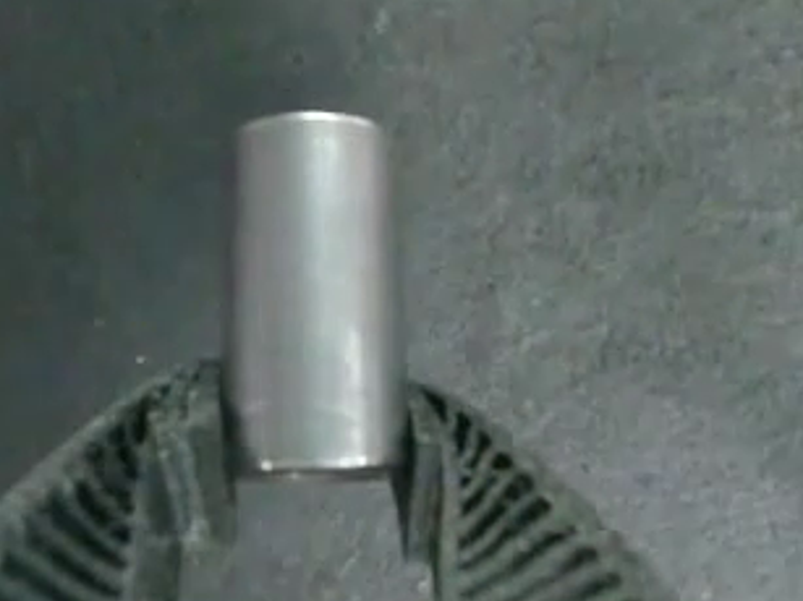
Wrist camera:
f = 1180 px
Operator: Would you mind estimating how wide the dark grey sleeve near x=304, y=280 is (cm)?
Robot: 1.8
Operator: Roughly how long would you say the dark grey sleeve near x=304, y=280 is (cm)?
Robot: 3.9
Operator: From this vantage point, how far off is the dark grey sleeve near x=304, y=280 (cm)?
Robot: 12.5
